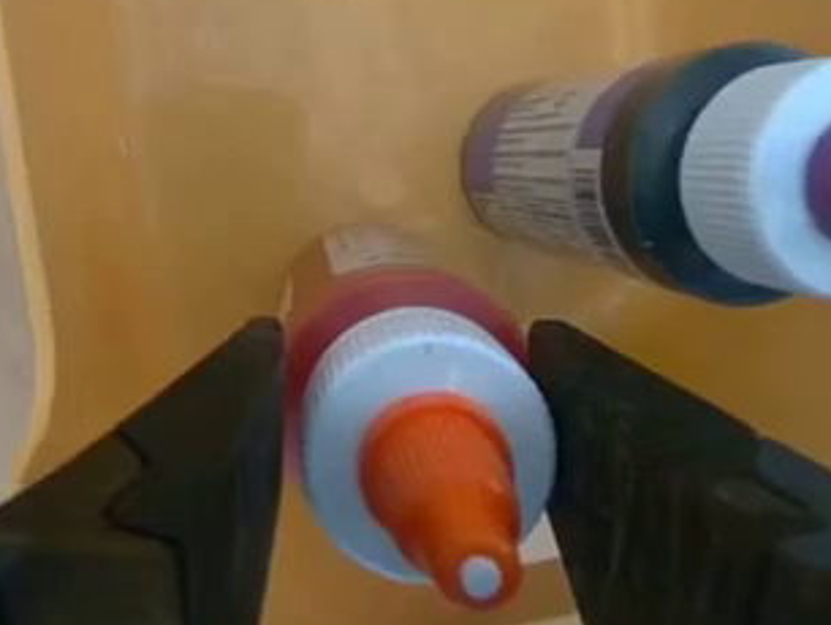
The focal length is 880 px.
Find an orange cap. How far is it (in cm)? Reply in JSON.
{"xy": [414, 422], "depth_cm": 8.4}
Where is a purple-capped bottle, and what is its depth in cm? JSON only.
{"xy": [723, 167], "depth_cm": 9.9}
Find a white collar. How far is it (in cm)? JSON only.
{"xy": [343, 384], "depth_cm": 8.9}
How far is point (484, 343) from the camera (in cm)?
9.0
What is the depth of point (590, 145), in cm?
12.5
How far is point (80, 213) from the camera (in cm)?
15.6
